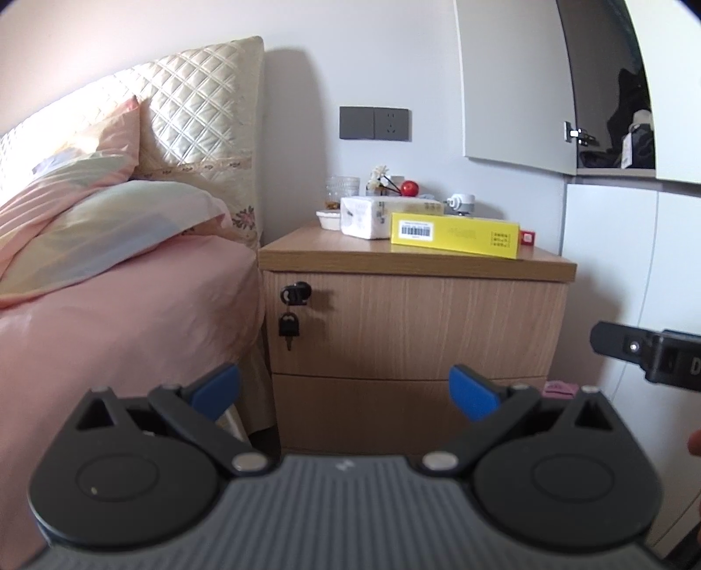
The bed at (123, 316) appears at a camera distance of 0.269m.
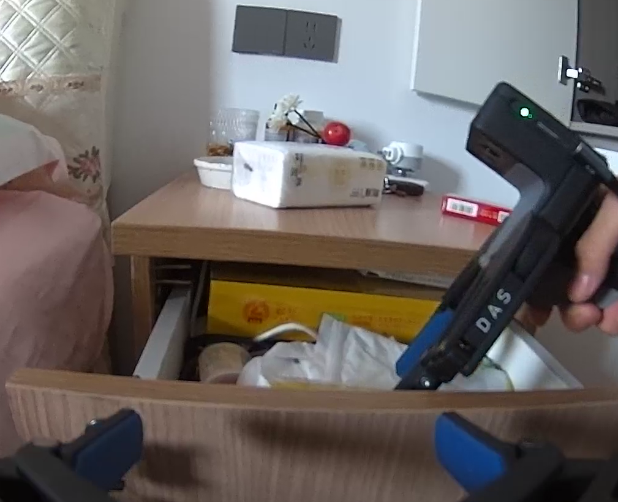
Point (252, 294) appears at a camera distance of 0.379m.
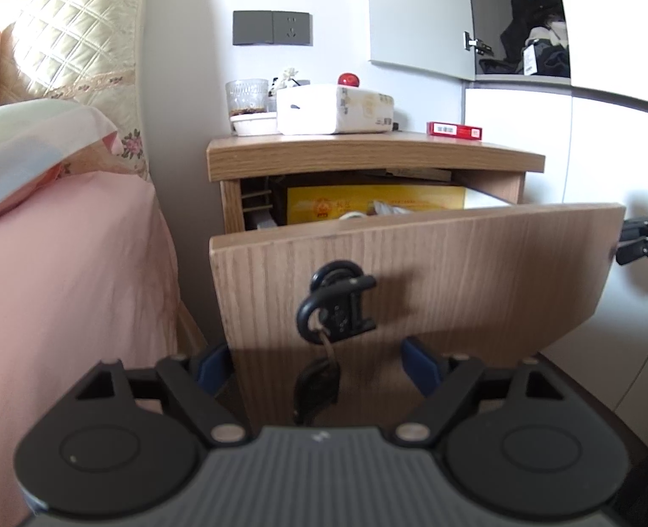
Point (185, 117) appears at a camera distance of 0.551m.
